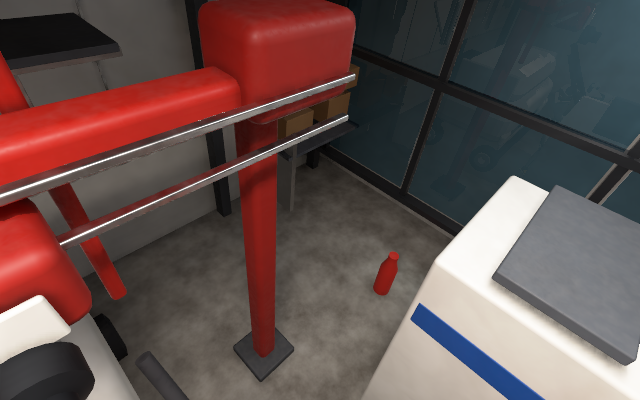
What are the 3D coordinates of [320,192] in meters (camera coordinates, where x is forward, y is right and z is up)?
(4.743, 0.007, 0.107)

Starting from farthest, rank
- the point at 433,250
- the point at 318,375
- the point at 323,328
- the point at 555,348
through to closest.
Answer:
the point at 433,250
the point at 323,328
the point at 318,375
the point at 555,348

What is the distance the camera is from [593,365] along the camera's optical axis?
120.1 centimetres

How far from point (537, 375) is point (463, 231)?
0.660 meters

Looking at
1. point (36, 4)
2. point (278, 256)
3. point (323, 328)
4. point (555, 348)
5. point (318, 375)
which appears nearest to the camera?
point (555, 348)

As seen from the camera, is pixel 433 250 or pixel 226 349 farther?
pixel 433 250

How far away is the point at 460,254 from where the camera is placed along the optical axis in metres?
1.529

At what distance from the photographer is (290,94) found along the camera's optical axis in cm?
111.7

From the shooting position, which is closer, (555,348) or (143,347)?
(555,348)

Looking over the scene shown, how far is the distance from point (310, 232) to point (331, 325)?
1.234 m

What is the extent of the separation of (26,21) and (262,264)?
1.699m

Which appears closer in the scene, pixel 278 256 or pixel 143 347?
pixel 143 347

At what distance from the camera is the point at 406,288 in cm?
368.3

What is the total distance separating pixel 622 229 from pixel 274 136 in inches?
69.03

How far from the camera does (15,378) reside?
0.689 metres

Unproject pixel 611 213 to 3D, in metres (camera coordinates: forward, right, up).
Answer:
(1.720, 1.511, -0.070)

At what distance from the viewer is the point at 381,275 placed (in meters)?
3.401

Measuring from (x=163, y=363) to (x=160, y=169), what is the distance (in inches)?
71.83

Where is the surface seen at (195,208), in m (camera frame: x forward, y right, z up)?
(4.033, -1.513, -0.103)

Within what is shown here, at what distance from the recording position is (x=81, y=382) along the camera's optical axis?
0.770 metres

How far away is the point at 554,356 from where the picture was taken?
128.0 cm

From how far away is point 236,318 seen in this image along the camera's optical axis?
3.235 meters

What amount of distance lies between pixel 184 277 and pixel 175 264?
21.3 centimetres
